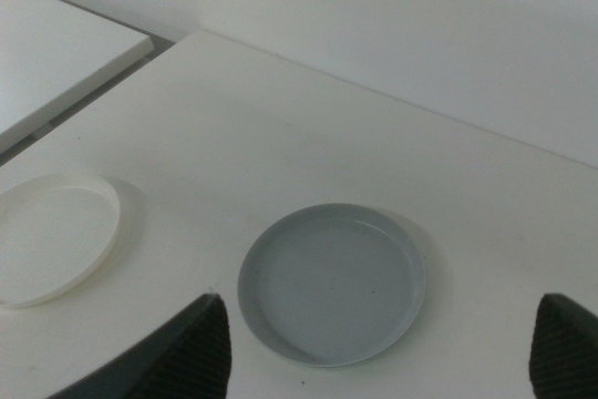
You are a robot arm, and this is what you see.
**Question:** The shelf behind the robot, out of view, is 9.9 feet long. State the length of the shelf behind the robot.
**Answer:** 9.9 feet.

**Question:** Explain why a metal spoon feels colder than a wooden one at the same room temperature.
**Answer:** Metal conducts heat away from your hand faster than wood does.

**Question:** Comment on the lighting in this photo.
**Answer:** The lighting is soft and rather dim, with only faint shadows.

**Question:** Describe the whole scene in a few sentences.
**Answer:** Two shallow round dishes, one grey and one white, sit on a plain white surface. The white one is partly cut off at the left edge. Dark ridged gripper fingers show at the lower left and lower right, and another white surface is visible in the top left corner.

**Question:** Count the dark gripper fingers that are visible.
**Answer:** Two fingers.

**Question:** In the real world, how wide is the grey bowl located at x=331, y=282? Don't use digits.
**Answer:** One hundred eighty-nine millimetres.

